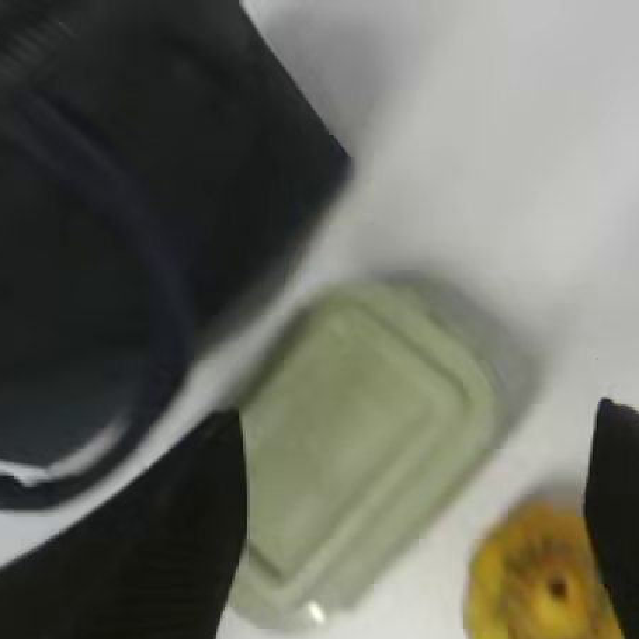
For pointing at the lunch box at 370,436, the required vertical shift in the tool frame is down.
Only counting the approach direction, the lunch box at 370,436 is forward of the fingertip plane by 6.1 inches.
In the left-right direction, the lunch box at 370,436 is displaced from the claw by 0.7 inches left.
